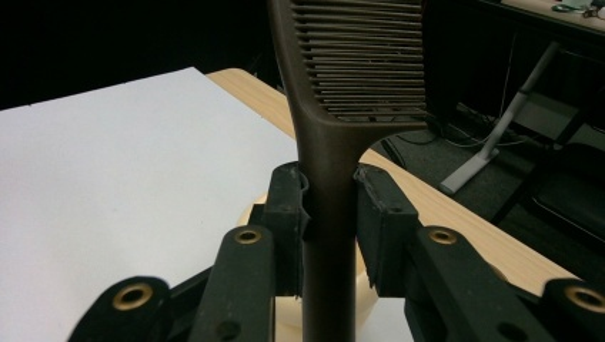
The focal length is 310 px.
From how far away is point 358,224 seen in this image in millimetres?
94

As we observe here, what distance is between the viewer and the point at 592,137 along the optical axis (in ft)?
3.756

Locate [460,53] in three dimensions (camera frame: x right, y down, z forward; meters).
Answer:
(0.717, -0.532, 1.398)

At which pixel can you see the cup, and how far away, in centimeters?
[288,317], 17.0 centimeters

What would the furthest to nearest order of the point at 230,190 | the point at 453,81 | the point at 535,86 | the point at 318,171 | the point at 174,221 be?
the point at 453,81 → the point at 535,86 → the point at 230,190 → the point at 174,221 → the point at 318,171

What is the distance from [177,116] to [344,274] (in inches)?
16.17

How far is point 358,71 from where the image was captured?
9.6 cm

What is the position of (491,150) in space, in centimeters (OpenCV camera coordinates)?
(92.5, -9.8, 150.4)

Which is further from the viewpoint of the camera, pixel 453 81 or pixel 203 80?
pixel 453 81

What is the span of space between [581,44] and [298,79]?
97.5cm

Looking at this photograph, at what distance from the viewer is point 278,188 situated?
8.7 centimetres

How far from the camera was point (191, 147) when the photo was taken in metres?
0.396

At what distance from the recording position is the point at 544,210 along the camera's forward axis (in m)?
0.770

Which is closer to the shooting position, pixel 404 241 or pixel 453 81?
pixel 404 241

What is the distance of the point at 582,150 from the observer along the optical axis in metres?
0.908

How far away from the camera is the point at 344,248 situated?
97 millimetres

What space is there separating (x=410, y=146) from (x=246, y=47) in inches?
37.68

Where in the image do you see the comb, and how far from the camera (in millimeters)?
(343,107), 96 millimeters

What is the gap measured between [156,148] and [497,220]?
919mm
